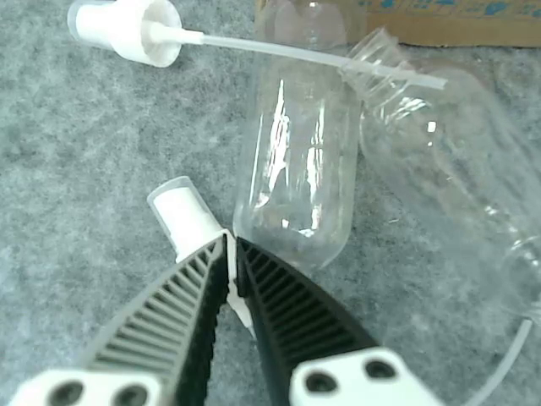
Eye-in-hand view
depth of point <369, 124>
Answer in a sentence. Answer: The depth of point <369, 124> is 15.7 cm.
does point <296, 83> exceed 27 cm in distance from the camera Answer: No
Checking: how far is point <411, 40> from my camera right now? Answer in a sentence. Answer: The depth of point <411, 40> is 17.4 cm.
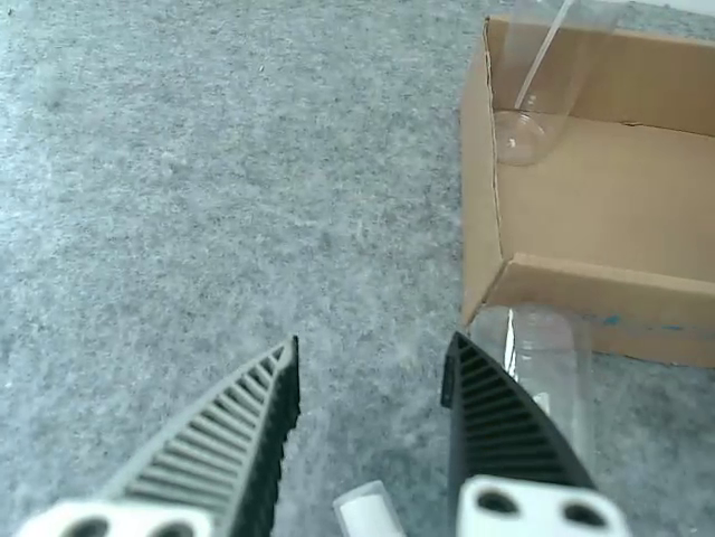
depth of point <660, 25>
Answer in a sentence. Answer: The depth of point <660, 25> is 32.7 cm.
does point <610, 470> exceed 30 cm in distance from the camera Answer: No
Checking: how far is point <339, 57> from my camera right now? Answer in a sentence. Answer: The depth of point <339, 57> is 27.2 cm.
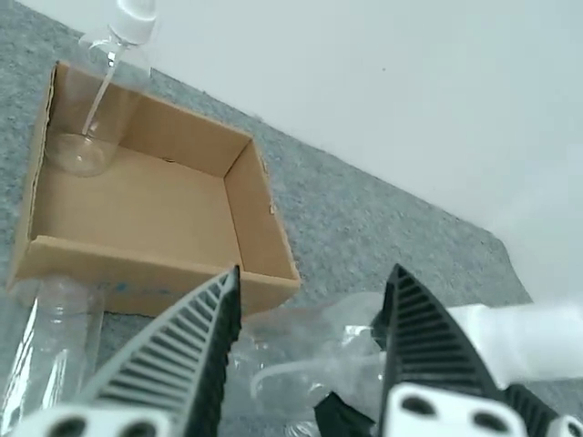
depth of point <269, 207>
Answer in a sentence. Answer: The depth of point <269, 207> is 39.5 cm.
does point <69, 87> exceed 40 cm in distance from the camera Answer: No
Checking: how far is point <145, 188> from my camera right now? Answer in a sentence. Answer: The depth of point <145, 188> is 39.7 cm.
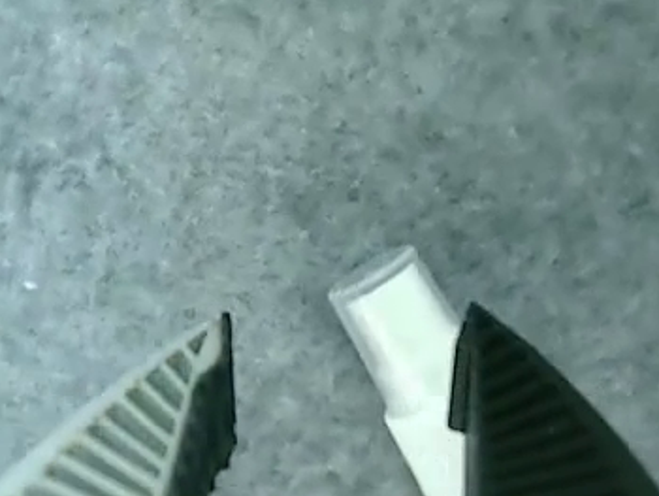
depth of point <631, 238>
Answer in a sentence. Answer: The depth of point <631, 238> is 16.0 cm.
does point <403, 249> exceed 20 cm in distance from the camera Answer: No
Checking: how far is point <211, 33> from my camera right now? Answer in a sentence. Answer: The depth of point <211, 33> is 15.0 cm.
